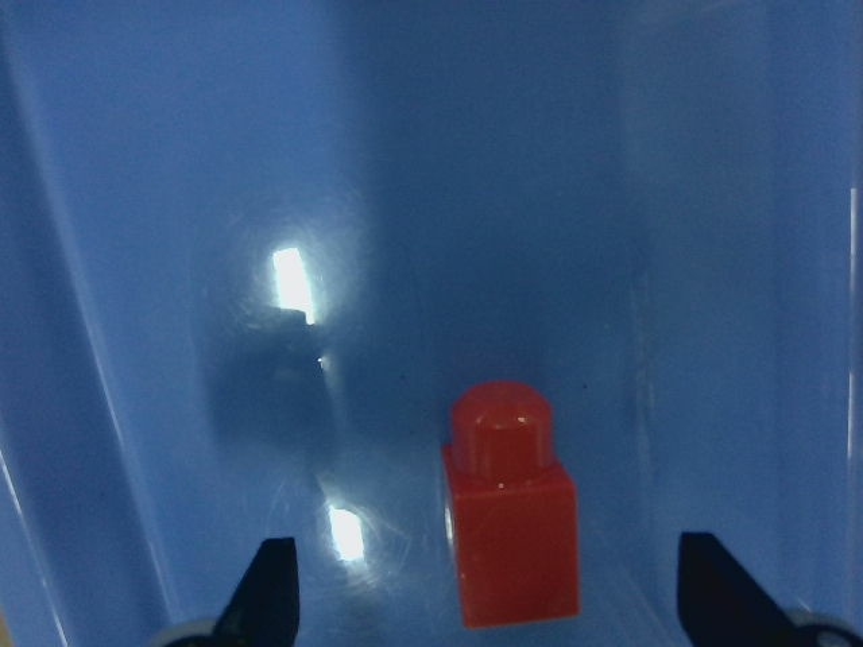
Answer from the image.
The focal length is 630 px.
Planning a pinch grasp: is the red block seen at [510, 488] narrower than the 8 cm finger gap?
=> Yep
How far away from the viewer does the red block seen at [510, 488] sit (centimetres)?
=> Looks like 15.9 cm.
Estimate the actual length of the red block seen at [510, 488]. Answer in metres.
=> around 0.062 m
